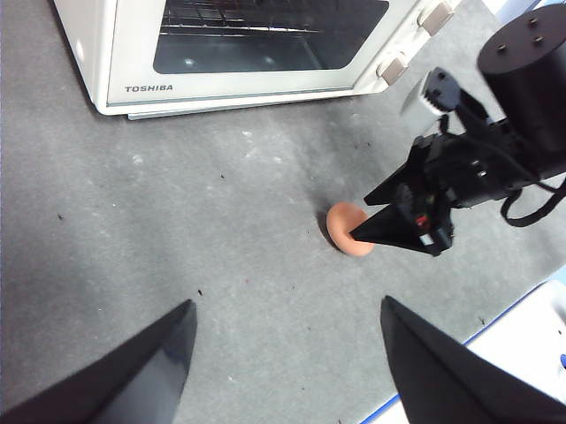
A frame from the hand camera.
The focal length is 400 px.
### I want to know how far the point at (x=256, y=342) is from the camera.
13.3 inches

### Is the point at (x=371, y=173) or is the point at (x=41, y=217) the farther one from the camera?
the point at (x=371, y=173)

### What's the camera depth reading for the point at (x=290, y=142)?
18.4 inches

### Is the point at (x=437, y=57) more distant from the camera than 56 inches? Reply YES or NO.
NO

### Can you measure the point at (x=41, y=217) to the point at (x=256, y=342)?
7.7 inches

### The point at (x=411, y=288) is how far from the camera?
17.3 inches

